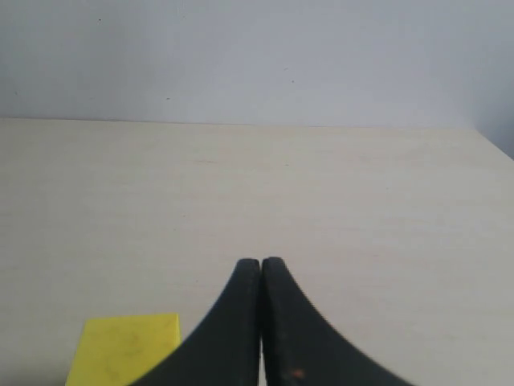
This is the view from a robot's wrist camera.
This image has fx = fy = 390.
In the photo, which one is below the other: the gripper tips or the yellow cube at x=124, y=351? the yellow cube at x=124, y=351
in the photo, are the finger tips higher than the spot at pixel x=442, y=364 yes
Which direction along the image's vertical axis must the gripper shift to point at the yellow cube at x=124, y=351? down
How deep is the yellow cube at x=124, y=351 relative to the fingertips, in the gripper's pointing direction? 67 millimetres
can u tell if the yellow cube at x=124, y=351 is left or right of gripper left
